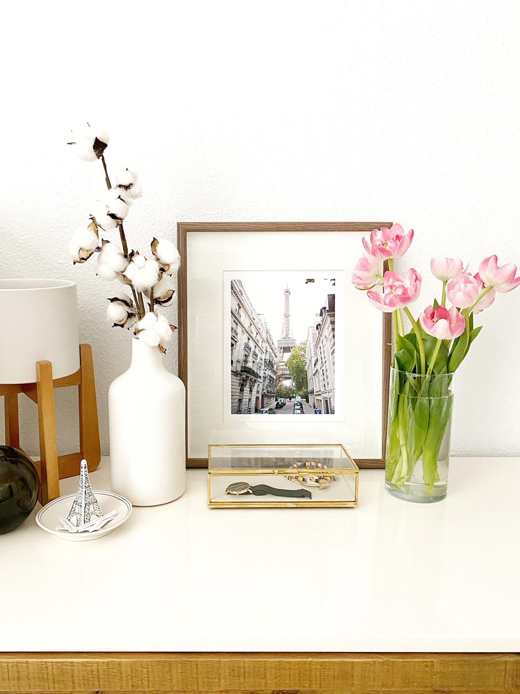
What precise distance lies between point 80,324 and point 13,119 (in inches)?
14.0

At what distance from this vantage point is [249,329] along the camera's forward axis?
3.37ft

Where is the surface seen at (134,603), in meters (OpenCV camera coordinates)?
(-0.14, 0.28, 0.65)

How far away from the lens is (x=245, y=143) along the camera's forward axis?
100 centimetres

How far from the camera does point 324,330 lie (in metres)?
1.03

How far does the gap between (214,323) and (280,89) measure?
1.32 ft

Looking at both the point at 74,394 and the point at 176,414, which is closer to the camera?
the point at 176,414

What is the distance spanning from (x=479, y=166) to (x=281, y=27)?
402 millimetres

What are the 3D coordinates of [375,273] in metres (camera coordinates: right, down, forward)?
(0.17, -0.11, 0.89)

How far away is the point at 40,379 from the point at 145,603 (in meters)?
0.36

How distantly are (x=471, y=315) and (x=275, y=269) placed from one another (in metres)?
0.33

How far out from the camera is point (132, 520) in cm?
85

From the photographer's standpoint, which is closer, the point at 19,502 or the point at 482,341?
the point at 19,502

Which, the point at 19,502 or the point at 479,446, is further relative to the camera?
the point at 479,446

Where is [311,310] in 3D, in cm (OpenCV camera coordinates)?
(9, -6, 103)

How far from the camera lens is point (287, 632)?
0.60 metres

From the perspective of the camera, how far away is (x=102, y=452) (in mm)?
1104

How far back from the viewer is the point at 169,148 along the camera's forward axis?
100 cm

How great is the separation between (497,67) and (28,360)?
0.88 metres

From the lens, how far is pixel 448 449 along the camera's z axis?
0.92 meters

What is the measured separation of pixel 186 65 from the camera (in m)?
0.98
